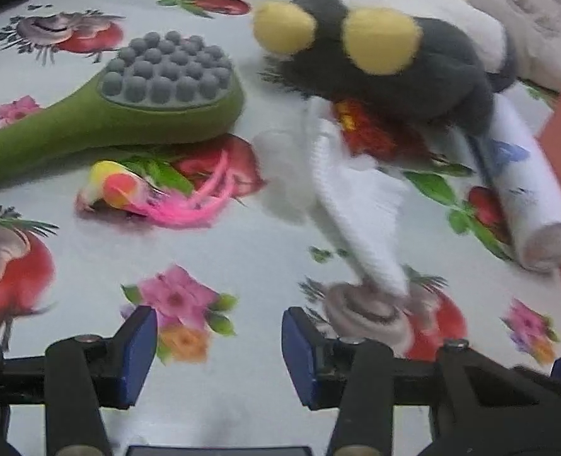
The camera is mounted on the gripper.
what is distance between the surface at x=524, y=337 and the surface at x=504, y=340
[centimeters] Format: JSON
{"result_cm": 2.3}
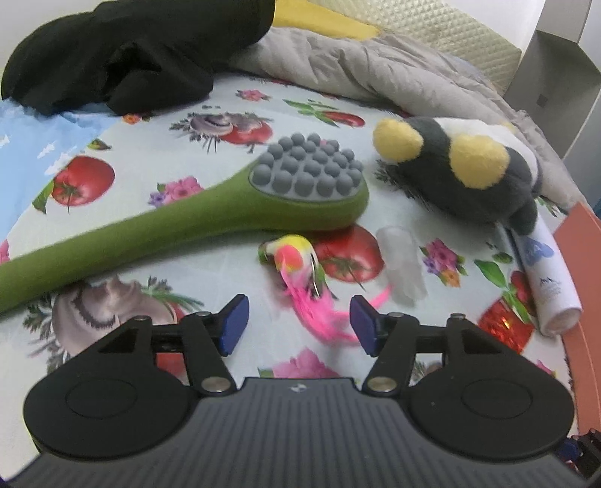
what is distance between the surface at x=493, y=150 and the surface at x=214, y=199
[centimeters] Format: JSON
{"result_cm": 23.0}
